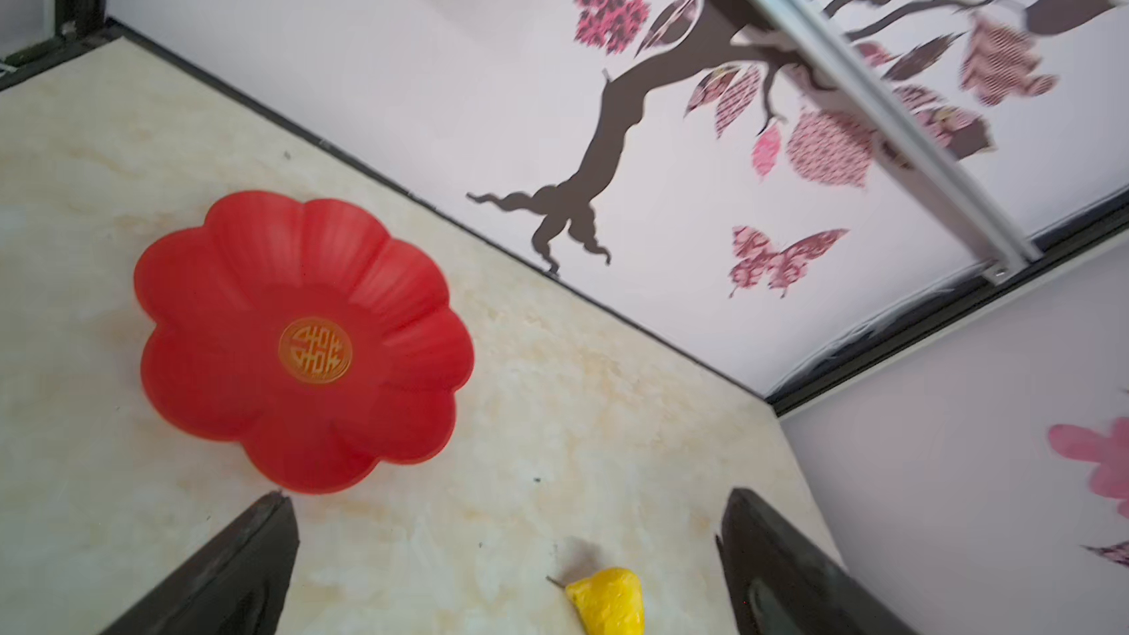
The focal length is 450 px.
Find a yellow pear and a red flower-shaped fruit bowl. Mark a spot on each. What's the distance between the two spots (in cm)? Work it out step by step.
Yellow pear: at (608, 609), depth ≈ 35.0 cm
Red flower-shaped fruit bowl: at (298, 339), depth ≈ 38.3 cm
Gap across the image ≈ 32.1 cm
Depth gap = 38.3 − 35.0 = 3.3 cm
Distance = √(gap across the image² + depth gap²) = √(32.1² + 3.3²) = 32.3 cm
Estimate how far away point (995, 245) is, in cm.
64.1
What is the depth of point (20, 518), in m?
0.230
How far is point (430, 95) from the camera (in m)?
0.551
